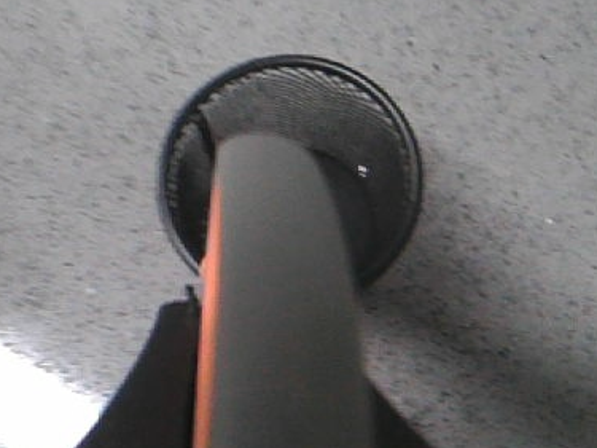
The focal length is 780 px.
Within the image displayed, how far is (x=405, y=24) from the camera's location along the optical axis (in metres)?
0.379

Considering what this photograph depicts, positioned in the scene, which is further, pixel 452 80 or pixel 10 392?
pixel 452 80

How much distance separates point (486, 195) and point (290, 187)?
28.1 cm

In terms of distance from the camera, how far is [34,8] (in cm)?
37.8

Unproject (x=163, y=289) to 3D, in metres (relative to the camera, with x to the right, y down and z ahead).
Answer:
(-0.060, 0.029, 0.347)

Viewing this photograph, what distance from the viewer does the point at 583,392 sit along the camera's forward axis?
0.341m

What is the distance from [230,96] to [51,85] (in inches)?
5.19

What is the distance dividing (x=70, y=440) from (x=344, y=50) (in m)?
0.215

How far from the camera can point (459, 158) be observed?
1.194ft

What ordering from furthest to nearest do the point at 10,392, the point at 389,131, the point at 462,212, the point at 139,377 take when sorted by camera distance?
1. the point at 462,212
2. the point at 10,392
3. the point at 389,131
4. the point at 139,377

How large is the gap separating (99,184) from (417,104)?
6.08 inches

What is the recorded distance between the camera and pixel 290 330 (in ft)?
0.263

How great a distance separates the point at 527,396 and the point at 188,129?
18.2 cm

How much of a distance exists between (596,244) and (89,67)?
247mm

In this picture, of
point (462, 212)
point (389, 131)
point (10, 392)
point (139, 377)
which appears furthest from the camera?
point (462, 212)

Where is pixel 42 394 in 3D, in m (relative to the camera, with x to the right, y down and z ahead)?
(-0.109, 0.072, 0.336)

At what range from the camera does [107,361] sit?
0.339 m

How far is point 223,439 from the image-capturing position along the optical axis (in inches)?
2.86

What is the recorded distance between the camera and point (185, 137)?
10.69 inches

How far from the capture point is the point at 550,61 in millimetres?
376

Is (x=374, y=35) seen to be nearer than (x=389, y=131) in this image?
No

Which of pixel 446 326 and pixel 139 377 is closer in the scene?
pixel 139 377

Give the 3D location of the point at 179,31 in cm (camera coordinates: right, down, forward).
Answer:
(-5.9, -9.5, 37.6)
